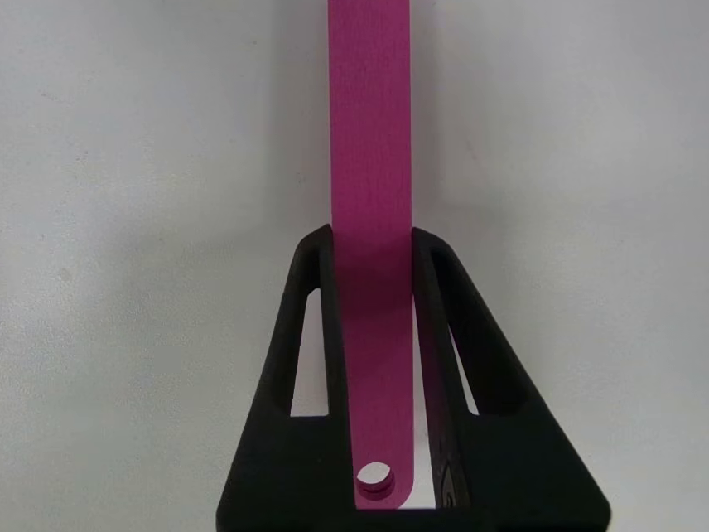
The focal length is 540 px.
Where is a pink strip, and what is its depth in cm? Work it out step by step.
Position in the image: (369, 183)
Opposite edges: (333, 242), (411, 241)
Span in pixels = sqrt((411 - 333)^2 + (242 - 241)^2) = 78 px
Actual span: about 1.7 cm
Distance from the camera = focal length * actual span / span in pixels = 540 * 1.7 / 78 = 11.8 cm
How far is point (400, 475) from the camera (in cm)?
12.1
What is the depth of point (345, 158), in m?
0.11
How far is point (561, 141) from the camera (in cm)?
13.6
